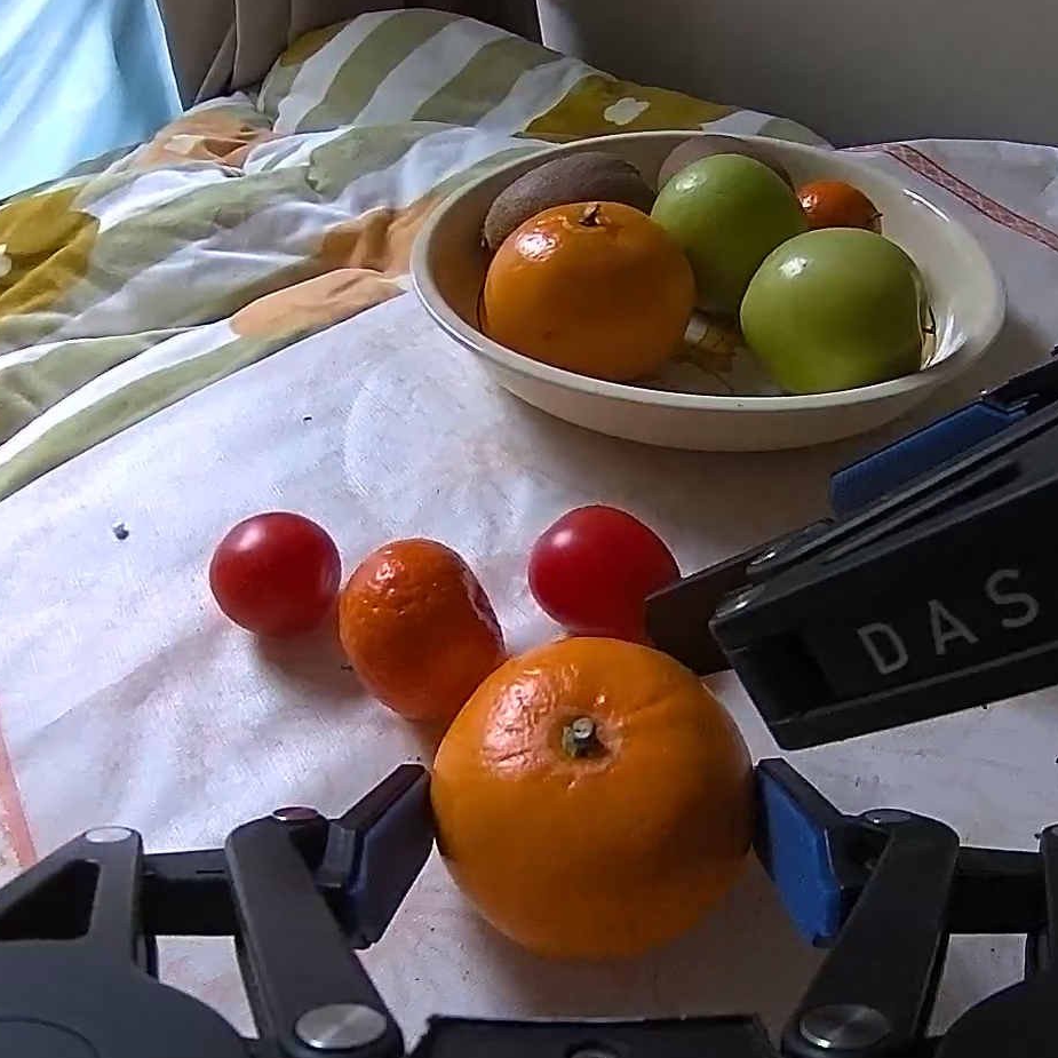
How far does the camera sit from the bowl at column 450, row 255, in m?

About 0.276m

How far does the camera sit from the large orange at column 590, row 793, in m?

About 0.127m

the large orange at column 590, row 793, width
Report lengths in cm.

About 5.3cm

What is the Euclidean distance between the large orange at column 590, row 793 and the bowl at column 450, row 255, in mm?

About 214mm

